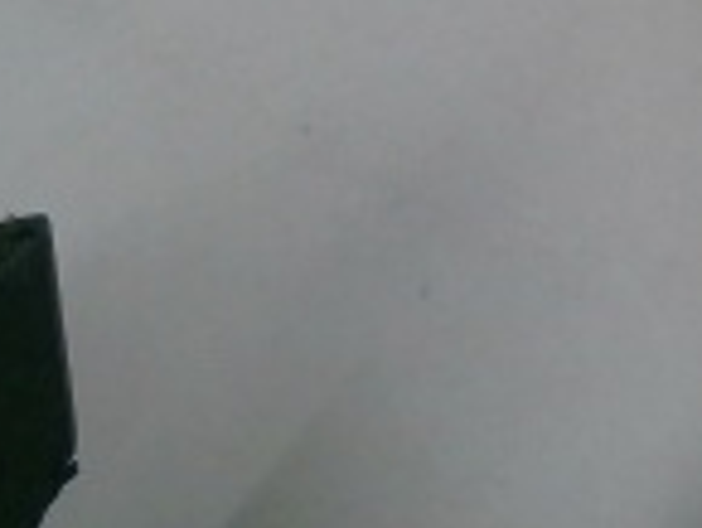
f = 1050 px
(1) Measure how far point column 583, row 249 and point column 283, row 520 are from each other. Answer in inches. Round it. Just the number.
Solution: 2
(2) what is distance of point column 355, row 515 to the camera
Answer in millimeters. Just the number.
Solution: 126
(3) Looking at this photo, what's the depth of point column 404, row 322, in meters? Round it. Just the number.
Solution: 0.14
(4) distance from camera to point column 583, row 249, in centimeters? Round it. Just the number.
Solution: 14
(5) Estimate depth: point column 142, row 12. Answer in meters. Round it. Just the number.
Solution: 0.17
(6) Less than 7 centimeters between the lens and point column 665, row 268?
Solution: No
